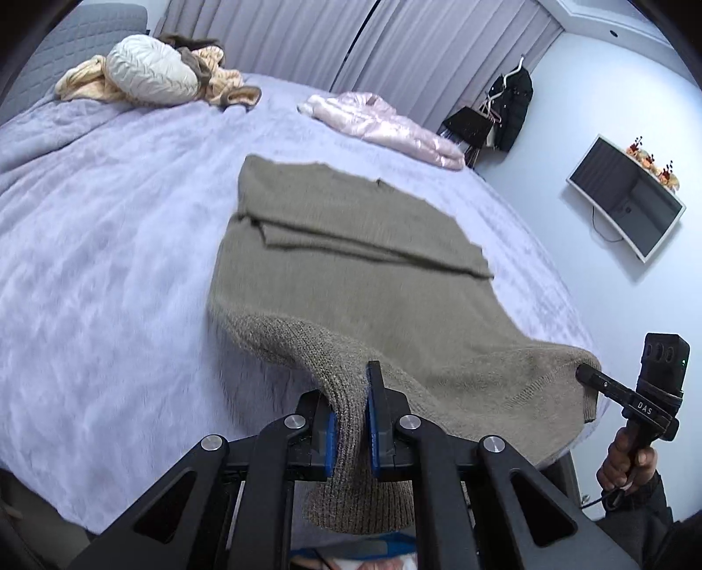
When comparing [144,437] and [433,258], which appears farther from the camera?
[433,258]

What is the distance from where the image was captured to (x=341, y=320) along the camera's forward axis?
277mm

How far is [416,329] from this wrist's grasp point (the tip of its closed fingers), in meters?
0.19

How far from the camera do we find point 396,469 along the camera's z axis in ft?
0.21

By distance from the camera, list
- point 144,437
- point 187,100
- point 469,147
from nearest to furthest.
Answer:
point 144,437 < point 187,100 < point 469,147

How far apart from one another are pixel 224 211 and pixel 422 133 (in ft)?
2.74

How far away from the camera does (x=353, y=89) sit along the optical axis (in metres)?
1.52

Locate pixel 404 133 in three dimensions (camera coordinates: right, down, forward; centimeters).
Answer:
(17.3, -56.1, 78.6)

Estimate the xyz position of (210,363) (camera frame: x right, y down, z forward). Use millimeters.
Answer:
(-117, 52, 196)

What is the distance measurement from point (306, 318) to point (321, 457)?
7.79 inches

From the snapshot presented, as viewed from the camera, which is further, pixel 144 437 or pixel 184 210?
pixel 184 210

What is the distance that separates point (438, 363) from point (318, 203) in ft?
0.97

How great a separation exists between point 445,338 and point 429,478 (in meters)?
0.28

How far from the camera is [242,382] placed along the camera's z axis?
0.647 ft

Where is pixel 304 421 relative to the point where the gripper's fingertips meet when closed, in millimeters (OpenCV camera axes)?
(-15, 4, -51)

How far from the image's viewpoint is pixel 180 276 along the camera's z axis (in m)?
0.23

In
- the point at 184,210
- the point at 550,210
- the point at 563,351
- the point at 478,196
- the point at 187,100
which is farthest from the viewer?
the point at 550,210

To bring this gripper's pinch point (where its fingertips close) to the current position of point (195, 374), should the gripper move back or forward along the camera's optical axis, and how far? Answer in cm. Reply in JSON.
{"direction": "forward", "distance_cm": 5.4}

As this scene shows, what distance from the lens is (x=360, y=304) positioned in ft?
0.99

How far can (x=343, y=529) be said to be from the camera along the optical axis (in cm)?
8.3

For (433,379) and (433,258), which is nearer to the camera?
(433,379)

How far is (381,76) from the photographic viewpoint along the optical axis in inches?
57.20

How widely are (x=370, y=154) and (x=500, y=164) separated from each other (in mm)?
1769

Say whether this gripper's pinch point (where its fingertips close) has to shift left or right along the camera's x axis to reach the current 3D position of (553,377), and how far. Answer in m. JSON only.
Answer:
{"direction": "right", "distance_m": 0.196}

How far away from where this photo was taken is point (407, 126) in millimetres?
837

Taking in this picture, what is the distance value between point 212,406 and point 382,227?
14.16 inches

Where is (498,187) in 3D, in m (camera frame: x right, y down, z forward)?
(1.163, -0.892, 1.824)
